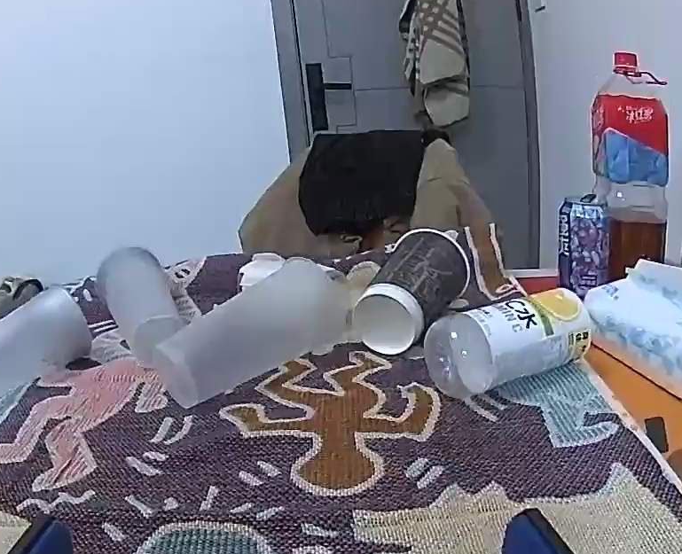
[INFO] depth reading for the spot at (432, 503): 0.3 metres
[INFO] depth reading for the spot at (7, 152): 1.8 metres
[INFO] depth reading for the spot at (514, 80): 1.8 metres
[INFO] depth reading for the spot at (302, 33): 1.7 metres
[INFO] depth reading for the spot at (505, 47): 1.8 metres
[INFO] depth reading for the spot at (638, 415): 0.4 metres
[INFO] the spot at (516, 9) depth estimate: 1.7 metres
[INFO] the spot at (514, 80) ↔ the spot at (7, 152) distance: 1.9 metres
